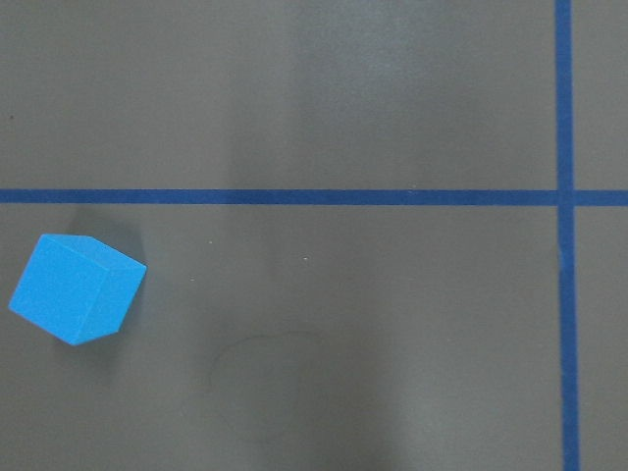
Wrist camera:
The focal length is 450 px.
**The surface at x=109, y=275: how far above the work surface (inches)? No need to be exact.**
Measured up from the work surface, the surface at x=109, y=275 is at 2 in.

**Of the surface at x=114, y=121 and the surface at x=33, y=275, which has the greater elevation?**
Of the surface at x=114, y=121 and the surface at x=33, y=275, the surface at x=33, y=275 is higher.

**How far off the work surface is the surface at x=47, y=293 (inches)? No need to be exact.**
Relative to the work surface, the height of the surface at x=47, y=293 is 2 in.

